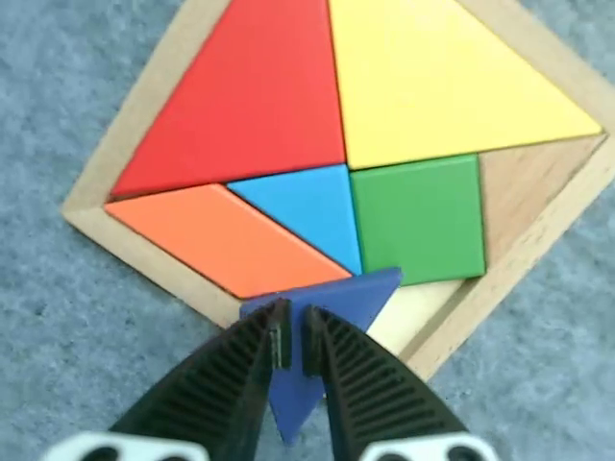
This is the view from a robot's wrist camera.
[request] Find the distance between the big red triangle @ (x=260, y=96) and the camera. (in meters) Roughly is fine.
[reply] About 0.12 meters.
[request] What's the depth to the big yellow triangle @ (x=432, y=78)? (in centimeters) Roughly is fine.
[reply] Estimated at 11 centimeters.
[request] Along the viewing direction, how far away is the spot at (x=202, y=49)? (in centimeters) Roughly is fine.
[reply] Its depth is about 11 centimeters.
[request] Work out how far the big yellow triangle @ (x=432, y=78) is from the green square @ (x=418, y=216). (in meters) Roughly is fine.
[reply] Just about 0.04 meters.
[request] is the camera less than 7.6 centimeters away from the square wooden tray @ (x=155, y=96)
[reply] No.
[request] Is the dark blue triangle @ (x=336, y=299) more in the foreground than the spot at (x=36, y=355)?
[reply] Yes.
